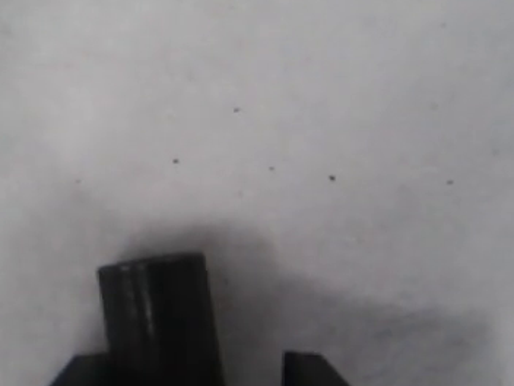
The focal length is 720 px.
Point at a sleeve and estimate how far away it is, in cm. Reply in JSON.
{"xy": [165, 364], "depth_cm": 10.9}
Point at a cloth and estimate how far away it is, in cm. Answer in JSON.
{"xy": [377, 72], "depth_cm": 13.2}
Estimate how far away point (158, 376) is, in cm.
10.9
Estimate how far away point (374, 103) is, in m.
0.13
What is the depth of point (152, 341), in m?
0.11
